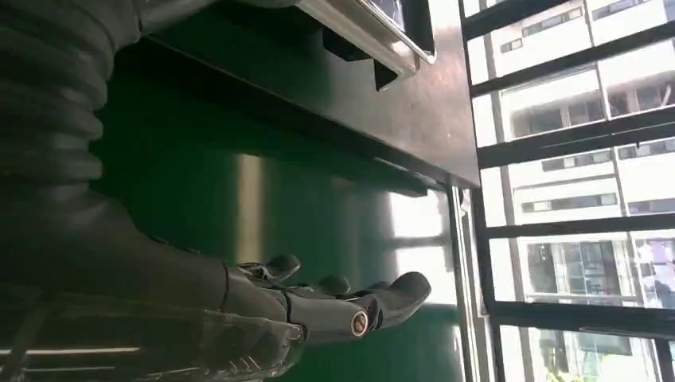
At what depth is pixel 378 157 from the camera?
453 mm

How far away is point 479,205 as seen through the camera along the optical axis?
259.8 centimetres

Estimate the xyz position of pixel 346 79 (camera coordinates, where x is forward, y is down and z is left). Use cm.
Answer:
(35.1, -11.6, -0.9)

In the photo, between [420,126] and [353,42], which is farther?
[420,126]

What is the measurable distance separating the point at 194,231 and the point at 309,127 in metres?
0.150

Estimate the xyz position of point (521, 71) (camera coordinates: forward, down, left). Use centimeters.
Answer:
(259.8, -93.0, -139.8)

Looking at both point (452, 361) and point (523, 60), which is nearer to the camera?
point (452, 361)

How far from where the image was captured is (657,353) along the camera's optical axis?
6.502ft

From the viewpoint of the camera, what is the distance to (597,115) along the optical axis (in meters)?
2.314

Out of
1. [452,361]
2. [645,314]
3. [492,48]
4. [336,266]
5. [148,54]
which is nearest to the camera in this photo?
[148,54]

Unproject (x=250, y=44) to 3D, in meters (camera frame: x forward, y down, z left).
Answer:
(0.258, -0.112, 0.066)

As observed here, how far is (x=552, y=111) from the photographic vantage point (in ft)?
8.119

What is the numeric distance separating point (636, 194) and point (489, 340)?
1.342m

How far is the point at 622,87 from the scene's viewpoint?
2.254 metres

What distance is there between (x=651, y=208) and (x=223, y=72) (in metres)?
2.733

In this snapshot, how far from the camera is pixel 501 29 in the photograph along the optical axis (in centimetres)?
272.9

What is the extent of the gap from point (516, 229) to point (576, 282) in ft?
1.603

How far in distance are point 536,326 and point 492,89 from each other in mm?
1767

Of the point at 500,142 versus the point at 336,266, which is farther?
the point at 500,142

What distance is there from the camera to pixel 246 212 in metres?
0.298

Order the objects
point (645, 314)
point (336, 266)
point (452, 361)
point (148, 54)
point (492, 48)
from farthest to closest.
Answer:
point (492, 48)
point (645, 314)
point (452, 361)
point (336, 266)
point (148, 54)

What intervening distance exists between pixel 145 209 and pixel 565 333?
8.916 ft

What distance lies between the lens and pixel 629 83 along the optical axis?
2.233 metres
